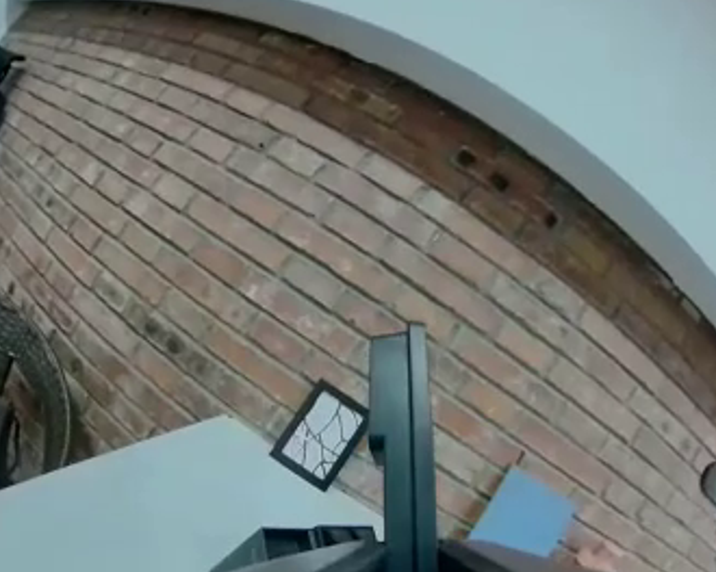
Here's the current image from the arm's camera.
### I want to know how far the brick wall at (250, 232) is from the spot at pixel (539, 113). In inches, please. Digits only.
20.3

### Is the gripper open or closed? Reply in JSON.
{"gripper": "unclear"}

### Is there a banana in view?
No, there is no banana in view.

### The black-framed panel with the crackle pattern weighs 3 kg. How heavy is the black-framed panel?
The black-framed panel weighs 3 kg.

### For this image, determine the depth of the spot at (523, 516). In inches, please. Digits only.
16.4

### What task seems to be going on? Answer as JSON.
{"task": "unclear"}

